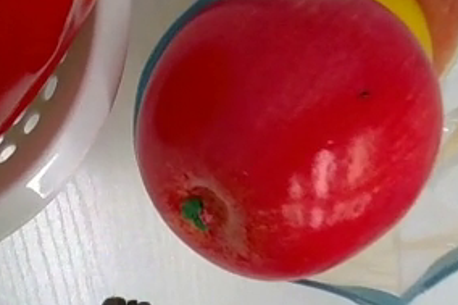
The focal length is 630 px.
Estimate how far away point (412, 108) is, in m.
0.145
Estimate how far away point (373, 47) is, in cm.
14.5
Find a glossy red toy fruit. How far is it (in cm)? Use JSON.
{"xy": [289, 125], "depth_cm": 14.1}
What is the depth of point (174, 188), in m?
0.165
